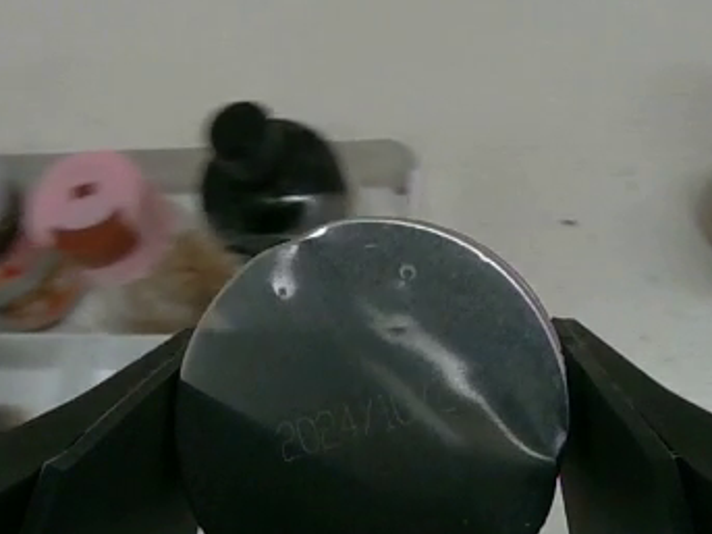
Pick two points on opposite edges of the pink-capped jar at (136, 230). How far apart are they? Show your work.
Actual size ≈ 4.6 cm
Opposite edges: (87, 281), (167, 199)
Size in the image = √((167 - 87)² + (281 - 199)²) = 115 px
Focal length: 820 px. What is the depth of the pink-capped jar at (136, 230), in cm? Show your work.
Depth = focal length · actual size / size in the image = 820 · 4.6 / 115 = 32.8 cm
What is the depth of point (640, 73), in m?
0.440
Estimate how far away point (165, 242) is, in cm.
34.1
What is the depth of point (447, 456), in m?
0.113
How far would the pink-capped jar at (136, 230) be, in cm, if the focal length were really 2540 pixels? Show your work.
Depth = focal length · actual size / size in the image = 2540 · 4.6 / 115 = 101.6 cm
